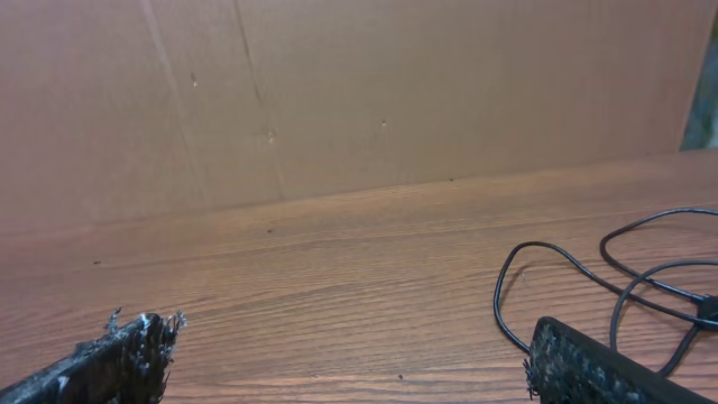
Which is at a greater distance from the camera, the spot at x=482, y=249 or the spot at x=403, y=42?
The spot at x=403, y=42.
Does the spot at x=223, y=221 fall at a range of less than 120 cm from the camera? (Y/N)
Y.
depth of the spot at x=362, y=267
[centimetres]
Roughly 44.5 cm.
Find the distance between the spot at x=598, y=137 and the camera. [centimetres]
Roughly 58.1 cm.
